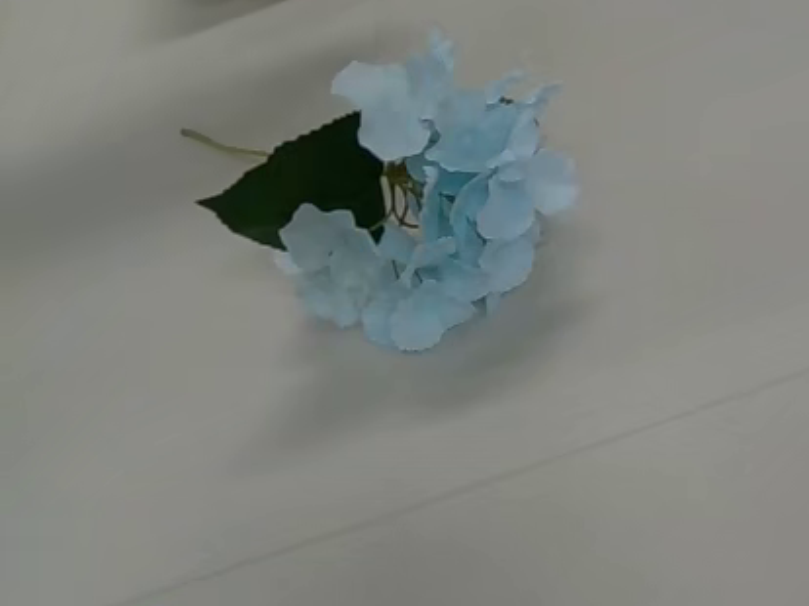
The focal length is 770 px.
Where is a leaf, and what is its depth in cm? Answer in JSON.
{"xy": [333, 165], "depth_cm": 35.0}
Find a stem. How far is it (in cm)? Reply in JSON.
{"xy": [194, 135], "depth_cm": 55.5}
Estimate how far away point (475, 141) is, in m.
0.352
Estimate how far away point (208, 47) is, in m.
0.616
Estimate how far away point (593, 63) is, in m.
0.507
